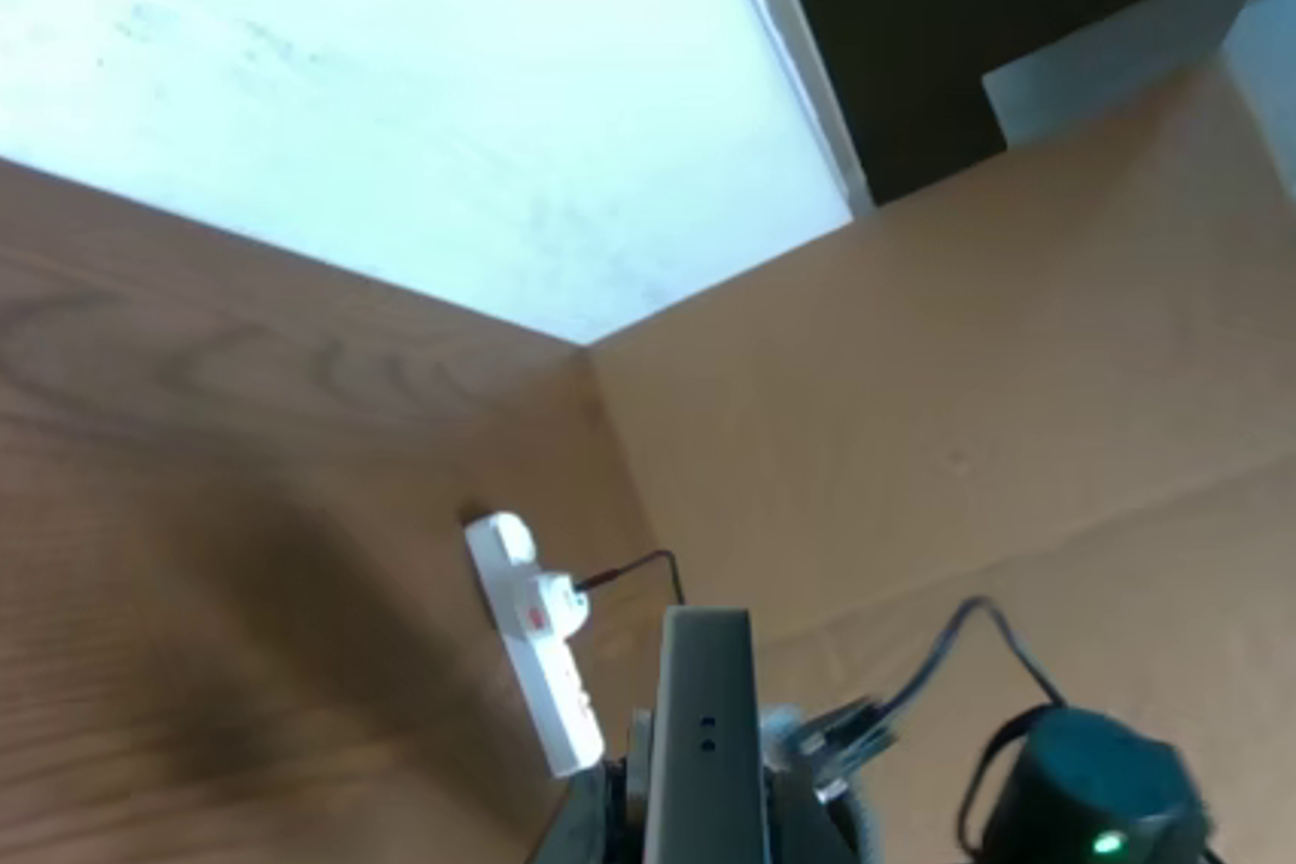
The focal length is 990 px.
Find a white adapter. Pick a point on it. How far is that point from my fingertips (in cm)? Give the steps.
Where the fingertips would meet: pixel (713, 822), depth ≈ 9.5 cm
White adapter: pixel (536, 603), depth ≈ 74.5 cm
Forward = object depth − fingertip depth = 74.5 − 9.5 = 65.0 cm
Right of the fingertips ≈ -13.9 cm
Down from the fingertips ≈ 6.5 cm
Total distance = √(forward² + right² + down²) = √(65.0² + (-13.9)² + 6.5²) = 66.8 cm
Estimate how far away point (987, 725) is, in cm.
107.8
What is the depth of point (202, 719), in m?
0.466
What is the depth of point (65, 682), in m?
0.406
